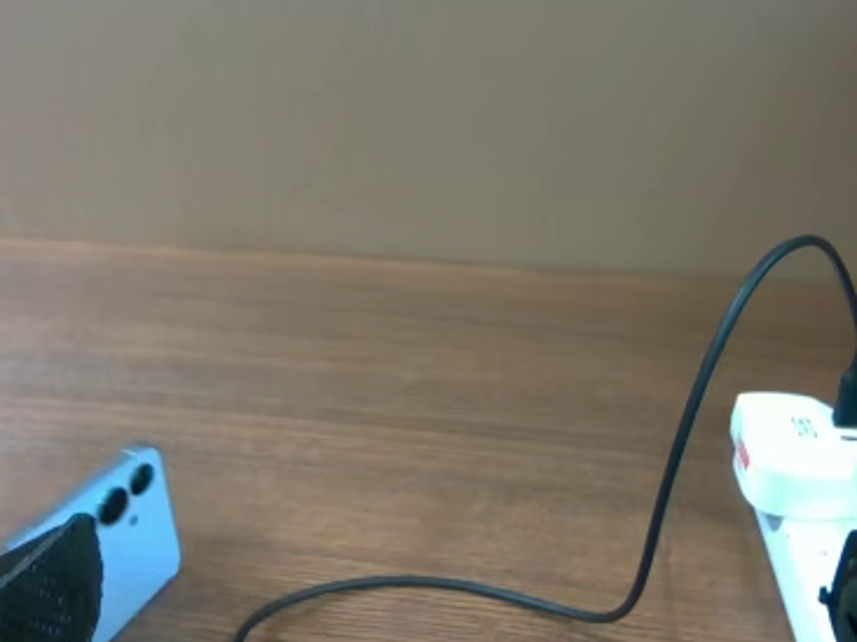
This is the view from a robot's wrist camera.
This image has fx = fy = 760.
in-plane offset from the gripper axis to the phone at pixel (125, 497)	Left: 13.1 cm, down: 12.1 cm
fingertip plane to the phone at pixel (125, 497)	15.4 cm
